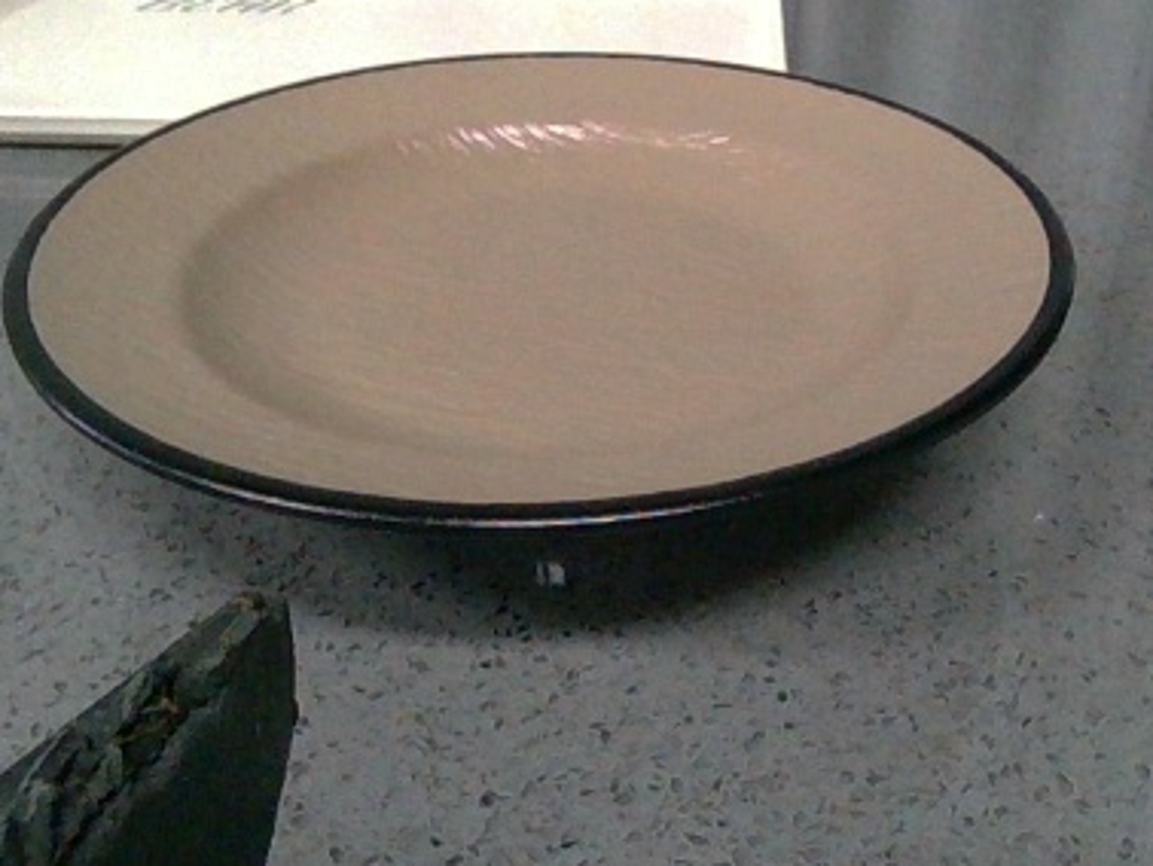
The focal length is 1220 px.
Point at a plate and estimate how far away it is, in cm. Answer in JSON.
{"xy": [498, 291], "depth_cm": 30.7}
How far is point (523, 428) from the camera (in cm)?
26.3
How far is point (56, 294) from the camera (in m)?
0.241
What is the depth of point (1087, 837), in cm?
18.8
